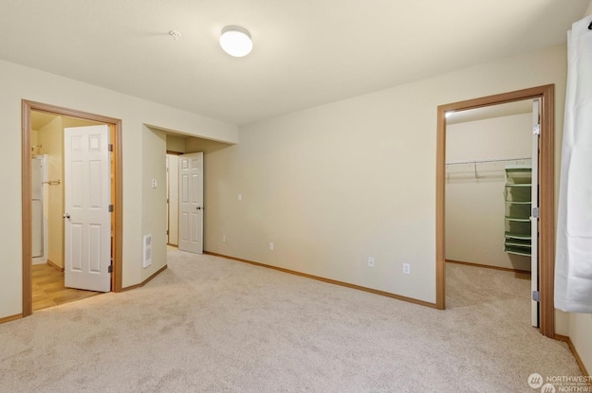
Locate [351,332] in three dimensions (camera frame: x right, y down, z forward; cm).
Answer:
(49, 120, 227)

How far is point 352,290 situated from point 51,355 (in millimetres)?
2883

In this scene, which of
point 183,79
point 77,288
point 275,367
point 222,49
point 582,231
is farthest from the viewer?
point 77,288

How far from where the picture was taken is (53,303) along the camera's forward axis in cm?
290

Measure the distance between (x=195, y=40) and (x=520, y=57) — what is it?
282cm

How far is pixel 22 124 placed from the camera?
253 cm

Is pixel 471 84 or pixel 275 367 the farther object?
pixel 471 84

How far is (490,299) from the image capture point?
2.95 metres

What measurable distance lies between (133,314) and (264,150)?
113 inches

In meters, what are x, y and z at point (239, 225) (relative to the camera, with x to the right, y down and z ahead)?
(-1.04, 0.54, 4.76)

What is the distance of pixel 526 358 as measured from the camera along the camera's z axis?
188 centimetres

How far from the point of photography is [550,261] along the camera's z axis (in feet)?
7.06

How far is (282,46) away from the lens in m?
2.15

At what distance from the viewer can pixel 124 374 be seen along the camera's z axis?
69.1 inches

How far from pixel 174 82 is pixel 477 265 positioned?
5.31 metres

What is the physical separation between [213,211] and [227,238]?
24.8 inches

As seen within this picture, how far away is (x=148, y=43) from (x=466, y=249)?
5.33 metres

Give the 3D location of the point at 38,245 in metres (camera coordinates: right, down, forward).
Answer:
(-4.53, 0.87, 4.59)

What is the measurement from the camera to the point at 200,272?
4.04 m

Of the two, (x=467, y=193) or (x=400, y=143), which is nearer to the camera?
(x=400, y=143)

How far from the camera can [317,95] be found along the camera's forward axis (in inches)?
129

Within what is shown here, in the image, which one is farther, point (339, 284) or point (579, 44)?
point (339, 284)

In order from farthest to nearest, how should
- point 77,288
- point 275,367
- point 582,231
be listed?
point 77,288
point 275,367
point 582,231
